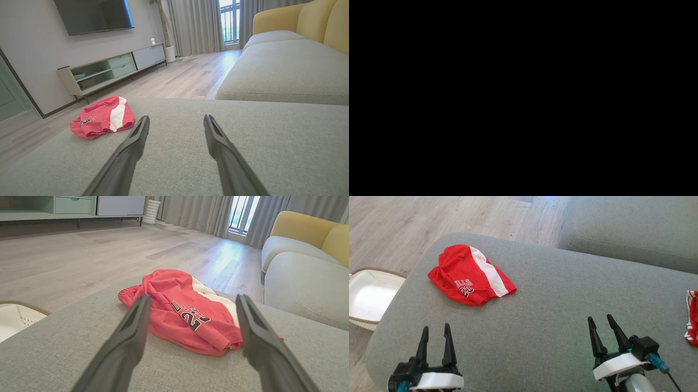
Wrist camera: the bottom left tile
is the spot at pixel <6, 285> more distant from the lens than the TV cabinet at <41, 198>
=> no
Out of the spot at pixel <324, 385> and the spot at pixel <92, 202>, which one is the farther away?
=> the spot at pixel <92, 202>
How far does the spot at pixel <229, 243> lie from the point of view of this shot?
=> about 10.7 ft
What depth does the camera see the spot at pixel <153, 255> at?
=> about 6.4 ft
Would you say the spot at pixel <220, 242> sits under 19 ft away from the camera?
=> yes
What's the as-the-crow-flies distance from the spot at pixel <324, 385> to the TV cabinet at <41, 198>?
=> about 7.0 ft
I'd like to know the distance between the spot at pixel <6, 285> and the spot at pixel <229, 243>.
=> about 9.3 ft
